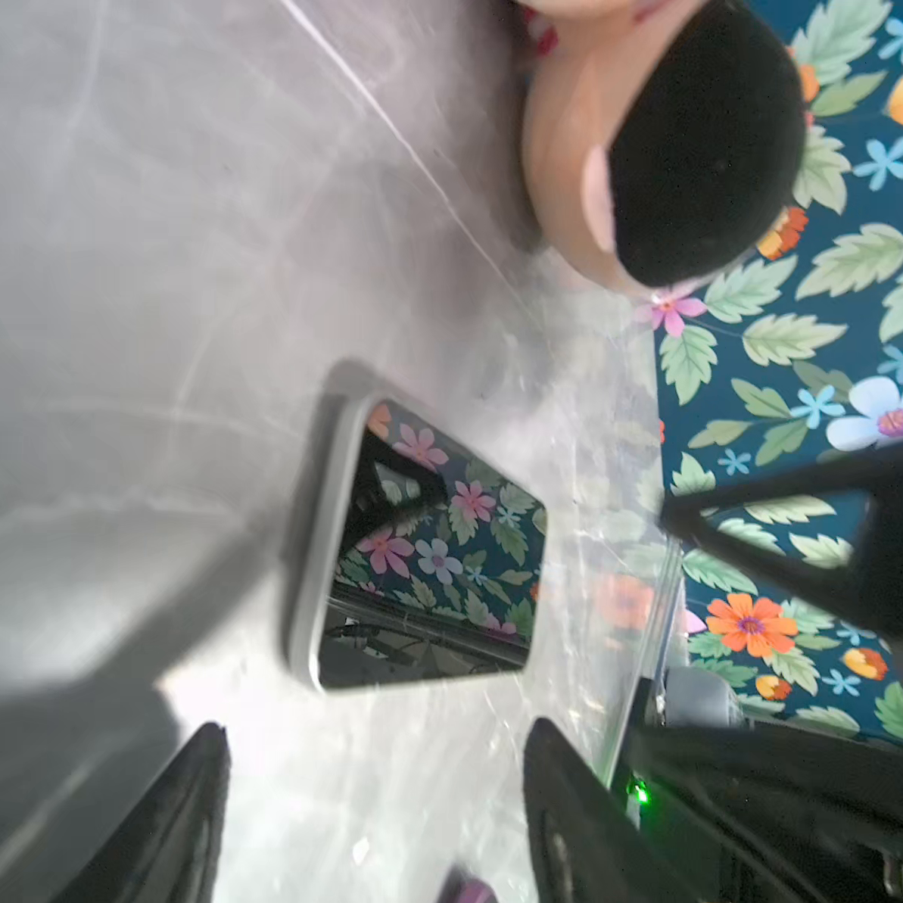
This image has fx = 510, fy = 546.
forward gap from the gripper tips along the gripper's pointing direction to the phone: 2.3 inches
sideways move to the phone: 0.5 inches right
